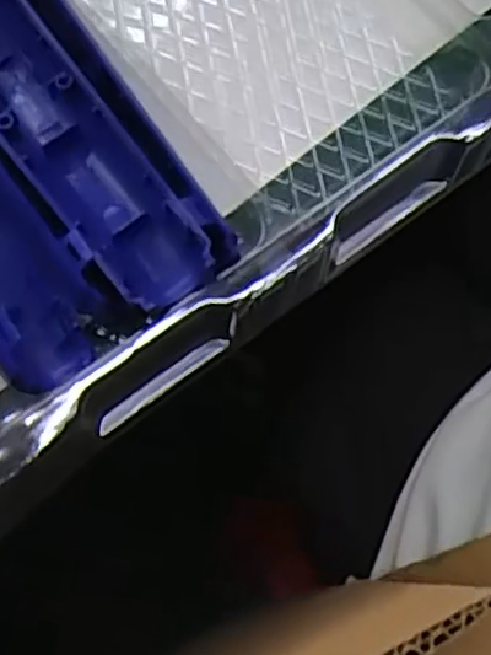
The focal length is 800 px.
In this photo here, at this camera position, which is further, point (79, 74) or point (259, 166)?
point (259, 166)

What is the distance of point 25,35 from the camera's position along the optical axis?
0.28 metres

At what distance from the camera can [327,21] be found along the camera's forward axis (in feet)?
1.04

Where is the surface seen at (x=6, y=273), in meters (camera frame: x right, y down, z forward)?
(-0.080, -0.018, 0.263)

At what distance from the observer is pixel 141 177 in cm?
25.9

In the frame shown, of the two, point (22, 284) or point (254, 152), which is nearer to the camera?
point (22, 284)

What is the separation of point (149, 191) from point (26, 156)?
43 mm

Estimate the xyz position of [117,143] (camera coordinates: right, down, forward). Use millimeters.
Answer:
(-43, -61, 262)

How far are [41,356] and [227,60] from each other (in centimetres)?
13.9

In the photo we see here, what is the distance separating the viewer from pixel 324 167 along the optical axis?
29.6 cm

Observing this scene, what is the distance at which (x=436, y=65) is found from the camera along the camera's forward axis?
0.32 meters

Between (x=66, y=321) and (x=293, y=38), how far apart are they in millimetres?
148

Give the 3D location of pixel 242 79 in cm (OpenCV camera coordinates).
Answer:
(-0.1, -9.6, 30.7)

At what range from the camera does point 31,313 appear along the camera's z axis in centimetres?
26.3

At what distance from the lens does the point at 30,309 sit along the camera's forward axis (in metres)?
0.26

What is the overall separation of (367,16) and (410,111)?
0.146 feet

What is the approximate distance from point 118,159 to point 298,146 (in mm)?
73

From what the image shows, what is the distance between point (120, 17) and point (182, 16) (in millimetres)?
25

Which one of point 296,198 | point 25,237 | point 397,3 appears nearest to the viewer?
point 25,237

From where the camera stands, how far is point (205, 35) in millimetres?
312

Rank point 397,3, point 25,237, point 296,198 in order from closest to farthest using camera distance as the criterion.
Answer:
point 25,237, point 296,198, point 397,3

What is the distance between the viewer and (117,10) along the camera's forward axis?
1.037ft
